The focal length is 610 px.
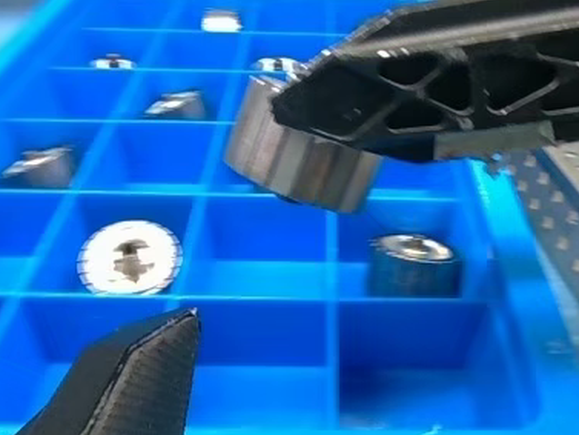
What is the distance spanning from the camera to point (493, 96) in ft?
0.373

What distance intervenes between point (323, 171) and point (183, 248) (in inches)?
4.29

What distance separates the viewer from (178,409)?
0.092 metres

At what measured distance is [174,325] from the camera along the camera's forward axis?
0.305 ft

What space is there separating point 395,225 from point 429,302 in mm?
57

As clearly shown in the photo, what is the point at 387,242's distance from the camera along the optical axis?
0.229 metres

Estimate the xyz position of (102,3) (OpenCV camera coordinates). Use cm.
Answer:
(-11.7, -13.4, 39.3)

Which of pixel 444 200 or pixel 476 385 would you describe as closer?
pixel 476 385

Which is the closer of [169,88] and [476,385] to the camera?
[476,385]

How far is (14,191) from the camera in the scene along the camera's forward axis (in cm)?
23.8

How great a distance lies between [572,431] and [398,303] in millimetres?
68

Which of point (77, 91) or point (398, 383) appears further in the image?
point (77, 91)

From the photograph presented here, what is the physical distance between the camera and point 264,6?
0.387 meters

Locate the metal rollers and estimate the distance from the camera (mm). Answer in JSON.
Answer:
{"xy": [129, 259], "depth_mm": 227}

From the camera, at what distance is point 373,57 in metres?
0.113

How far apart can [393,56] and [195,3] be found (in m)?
0.309

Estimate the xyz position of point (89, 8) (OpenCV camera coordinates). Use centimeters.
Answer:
(-11.9, -12.6, 37.8)

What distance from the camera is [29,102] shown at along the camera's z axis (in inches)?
11.67
